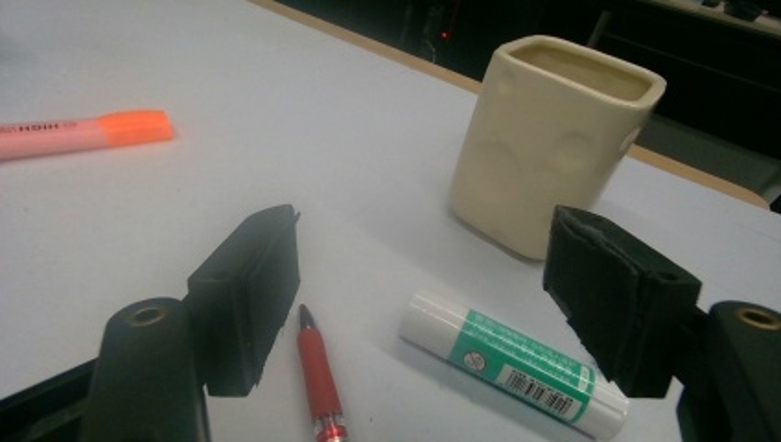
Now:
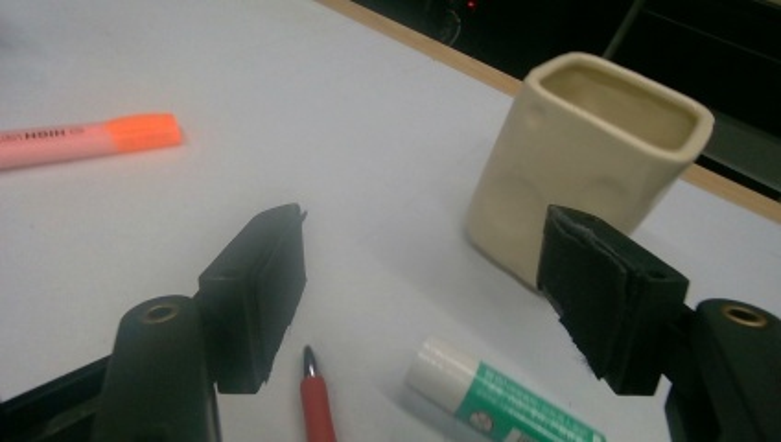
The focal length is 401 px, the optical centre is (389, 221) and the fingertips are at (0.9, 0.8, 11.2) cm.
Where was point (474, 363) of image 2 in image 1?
[464, 310]
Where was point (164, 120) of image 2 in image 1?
[156, 116]
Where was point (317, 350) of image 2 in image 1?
[312, 309]
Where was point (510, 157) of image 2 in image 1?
[488, 125]
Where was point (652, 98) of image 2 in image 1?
[610, 71]
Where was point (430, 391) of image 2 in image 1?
[422, 339]
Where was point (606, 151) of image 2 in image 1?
[572, 106]
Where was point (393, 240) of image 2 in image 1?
[381, 217]
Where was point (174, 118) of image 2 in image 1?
[165, 115]
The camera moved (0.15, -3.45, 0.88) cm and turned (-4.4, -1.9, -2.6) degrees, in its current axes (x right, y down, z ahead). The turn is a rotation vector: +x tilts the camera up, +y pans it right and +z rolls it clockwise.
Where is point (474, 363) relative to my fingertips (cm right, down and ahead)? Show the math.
Match in image 1: (464, 310)
Lens distortion: small
Corrected for the turn = (464, 310) rotated by (4.4, 1.9, 2.6) degrees = (473, 282)
Parallax in y = 282 − 363 = -81 px
Pixels from centre = 282 − 221 = 61 px
Depth = (focal length × move down − pixels from centre × move ahead) / parallax = (401 × (-3.45) − 61 × 0.88) / (-81) = (-1383.45 − 53.68) / (-81) = -1437.13 / (-81) = 17.7 cm
Right of the camera = (x − centre x) × depth / focal length = (474 − 389) × 17.7 / 401 = 3.8 cm
Down from the camera = (y − centre y) × depth / focal length = (363 − 221) × 17.7 / 401 = 6.3 cm
From the fingertips = (right, down, depth) − fingertips = (3.8, 6.3, 17.7) − (0.9, 0.8, 11.2) = (2.9, 5.5, 6.5) cm
Between the fingers? no
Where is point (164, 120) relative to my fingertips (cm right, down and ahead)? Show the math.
Match in image 1: (156, 116)
Lens distortion: small
Corrected for the turn = (156, 116) rotated by (4.4, 1.9, 2.6) degrees = (174, 74)
Parallax in y = 74 − 120 = -46 px
Pixels from centre = 74 − 221 = -147 px
Depth = (focal length × move down − pixels from centre × move ahead) / parallax = (401 × (-3.45) − (-147) × 0.88) / (-46) = (-1383.45 − (-129.36)) / (-46) = -1254.09 / (-46) = 27.3 cm
Right of the camera = (x − centre x) × depth / focal length = (164 − 389) × 27.3 / 401 = -15.3 cm
Down from the camera = (y − centre y) × depth / focal length = (120 − 221) × 27.3 / 401 = -6.9 cm
From the fingertips = (right, down, depth) − fingertips = (-15.3, -6.9, 27.3) − (0.9, 0.8, 11.2) = (-16.2, -7.7, 16.1) cm
Between the fingers? no
